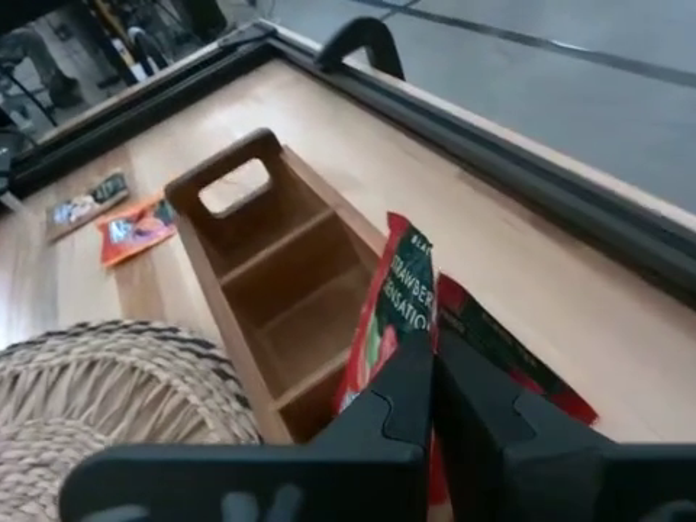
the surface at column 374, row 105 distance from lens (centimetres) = 36.9
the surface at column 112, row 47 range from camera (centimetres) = 327.7
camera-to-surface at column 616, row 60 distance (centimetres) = 179.9
